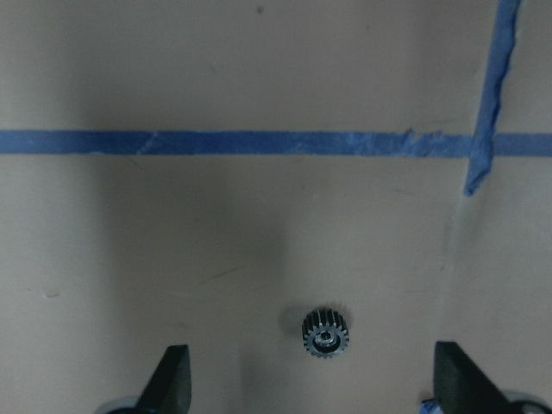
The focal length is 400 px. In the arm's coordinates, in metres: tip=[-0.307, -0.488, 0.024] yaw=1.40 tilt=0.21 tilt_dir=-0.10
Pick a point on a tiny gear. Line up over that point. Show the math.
Tiny gear: pixel (324, 327)
Going straight down, the gripper lands at: (303, 304)
Offset right in the image ≈ 0.009 m
Offset up in the image ≈ -0.007 m
Image right, in the arm's axes = (cos(yaw), sin(yaw)) = (cos(1.40), sin(1.40)) = (0.170, 0.985)
Image up, in the arm's axes = (-sin(yaw), cos(yaw)) = (-0.985, 0.170)
Move = offset right · image right + offset up · image up = 0.009 · (0.170, 0.985) + (-0.007) · (-0.985, 0.170) = (0.008, 0.008) m
New position = tip + move = (-0.307, -0.488) + (0.008, 0.008) = (-0.299, -0.480) m
Length of the move = √(0.008² + 0.008²) = 0.011 m
Already lined up (within 0.02 m)? 0.011 < 0.02, so yes
